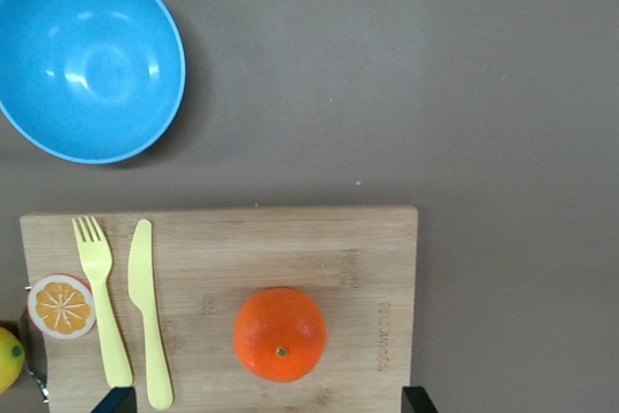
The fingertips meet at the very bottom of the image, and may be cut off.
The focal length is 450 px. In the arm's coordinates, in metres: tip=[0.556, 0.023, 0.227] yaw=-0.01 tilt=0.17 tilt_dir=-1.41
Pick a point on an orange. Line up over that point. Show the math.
Orange: pixel (279, 332)
Where the gripper would land: (278, 236)
Offset right in the picture ≈ 0.000 m
Offset up in the picture ≈ -0.060 m
Picture right, in the arm's axes = (cos(yaw), sin(yaw)) = (cos(-0.01), sin(-0.01)) = (1.000, -0.010)
Picture up, in the arm's axes = (-sin(yaw), cos(yaw)) = (0.010, 1.000)
Move = offset right × picture right + offset up × picture up = 0.000 × (1.000, -0.010) + (-0.060) × (0.010, 1.000) = (-0.001, -0.060) m
New position = tip + move = (0.556, 0.023) + (-0.001, -0.060) = (0.555, -0.037) m
Length of the move = √((-0.001)² + (-0.060)²) = 0.060 m
Lined up to begin with (within 0.02 m)? 0.060 ≥ 0.02, so no
